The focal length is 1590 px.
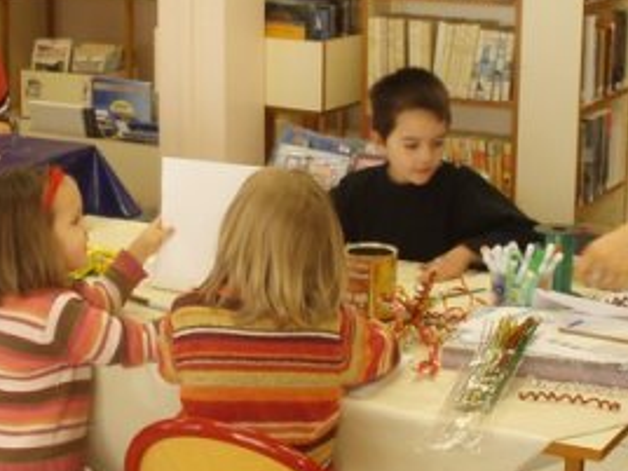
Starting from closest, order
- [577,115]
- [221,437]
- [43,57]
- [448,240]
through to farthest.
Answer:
[221,437] < [448,240] < [577,115] < [43,57]

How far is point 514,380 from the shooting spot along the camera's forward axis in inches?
106

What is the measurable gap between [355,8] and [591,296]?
3.21 metres

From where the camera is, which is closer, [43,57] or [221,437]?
[221,437]

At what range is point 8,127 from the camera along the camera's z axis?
4.40 metres

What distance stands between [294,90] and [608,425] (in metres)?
3.44

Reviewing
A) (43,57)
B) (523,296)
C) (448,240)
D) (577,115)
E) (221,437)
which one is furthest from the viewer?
(43,57)

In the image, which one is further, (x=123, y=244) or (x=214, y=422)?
(x=123, y=244)

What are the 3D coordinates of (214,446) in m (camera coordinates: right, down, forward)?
(-0.15, 0.31, 2.34)

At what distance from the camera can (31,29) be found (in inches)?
384

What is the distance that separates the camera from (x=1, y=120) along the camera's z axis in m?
4.42

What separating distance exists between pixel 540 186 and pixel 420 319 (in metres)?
3.14

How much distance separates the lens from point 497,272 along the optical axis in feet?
9.95

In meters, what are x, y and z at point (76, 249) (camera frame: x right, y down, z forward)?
(-0.42, 0.02, 2.76)

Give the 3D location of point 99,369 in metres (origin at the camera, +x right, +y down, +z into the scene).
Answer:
(-0.39, 0.24, 2.86)

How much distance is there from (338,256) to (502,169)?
355 cm

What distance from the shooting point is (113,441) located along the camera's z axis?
290 cm

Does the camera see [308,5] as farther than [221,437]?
Yes

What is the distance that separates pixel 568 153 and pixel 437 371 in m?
3.25

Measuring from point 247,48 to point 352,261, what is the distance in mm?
2677

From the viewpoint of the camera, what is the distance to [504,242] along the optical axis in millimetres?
3535

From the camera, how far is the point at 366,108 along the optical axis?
5978mm

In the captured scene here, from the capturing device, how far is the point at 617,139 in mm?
6296
